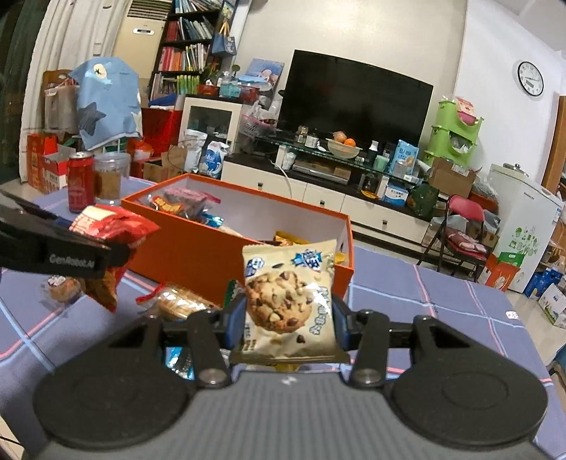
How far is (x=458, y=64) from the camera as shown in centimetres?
157.8

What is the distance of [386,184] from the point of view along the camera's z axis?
1.53 m

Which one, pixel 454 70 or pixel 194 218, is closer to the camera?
pixel 194 218

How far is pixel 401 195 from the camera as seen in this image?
151.2 centimetres

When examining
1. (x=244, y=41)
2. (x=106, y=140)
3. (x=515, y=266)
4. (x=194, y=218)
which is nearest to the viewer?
(x=194, y=218)

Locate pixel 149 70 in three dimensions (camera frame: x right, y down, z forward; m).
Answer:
(-1.312, -1.508, 1.810)

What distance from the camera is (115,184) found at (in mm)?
447

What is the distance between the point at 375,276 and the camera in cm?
46.6

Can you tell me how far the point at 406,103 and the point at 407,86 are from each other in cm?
12.3

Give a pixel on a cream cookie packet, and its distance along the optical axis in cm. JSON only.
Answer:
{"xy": [288, 301], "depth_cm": 12.4}

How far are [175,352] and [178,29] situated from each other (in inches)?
101.54

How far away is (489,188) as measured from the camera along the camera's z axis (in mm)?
1404

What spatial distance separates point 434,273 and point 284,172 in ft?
4.07

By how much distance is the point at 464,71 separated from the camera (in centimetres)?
153.0

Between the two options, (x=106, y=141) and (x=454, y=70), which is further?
(x=454, y=70)

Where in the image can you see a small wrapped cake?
(62,287)

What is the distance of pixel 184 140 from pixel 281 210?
5.151 ft

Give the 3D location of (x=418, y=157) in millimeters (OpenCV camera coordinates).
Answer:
(1016, -625, 1892)

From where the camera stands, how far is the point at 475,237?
4.609 ft
